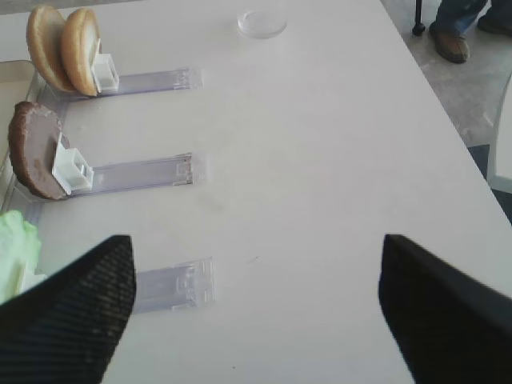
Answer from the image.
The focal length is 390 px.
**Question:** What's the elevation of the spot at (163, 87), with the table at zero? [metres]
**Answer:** 0.000 metres.

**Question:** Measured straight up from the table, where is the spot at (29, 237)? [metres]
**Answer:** 0.052 metres.

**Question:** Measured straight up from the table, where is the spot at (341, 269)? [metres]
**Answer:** 0.000 metres.

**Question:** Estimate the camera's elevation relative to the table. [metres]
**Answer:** 0.316 metres.

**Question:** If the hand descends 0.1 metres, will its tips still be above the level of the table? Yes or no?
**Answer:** Yes.

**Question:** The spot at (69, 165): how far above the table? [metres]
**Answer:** 0.038 metres.

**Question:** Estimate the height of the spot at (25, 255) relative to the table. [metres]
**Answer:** 0.055 metres.

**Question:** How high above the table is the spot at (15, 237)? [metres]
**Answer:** 0.068 metres.

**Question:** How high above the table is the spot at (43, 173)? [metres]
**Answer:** 0.054 metres.

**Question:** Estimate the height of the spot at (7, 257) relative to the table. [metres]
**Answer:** 0.070 metres.

